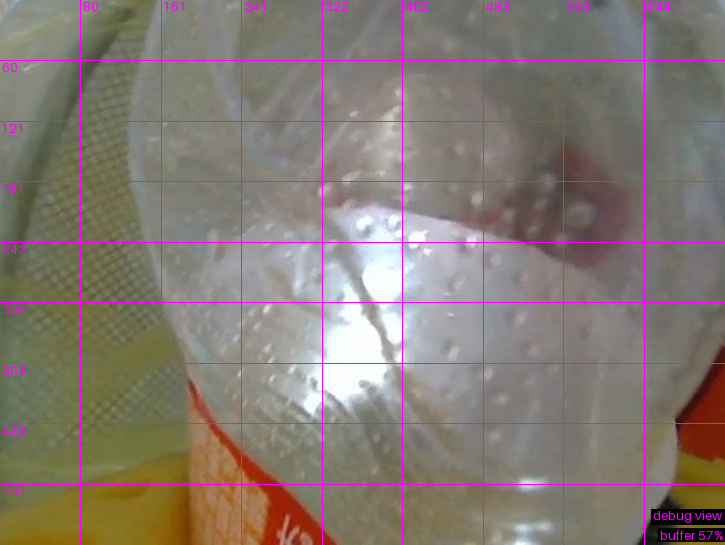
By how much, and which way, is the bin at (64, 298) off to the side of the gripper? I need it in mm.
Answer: 105 mm to the left
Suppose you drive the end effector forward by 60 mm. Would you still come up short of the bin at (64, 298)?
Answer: yes
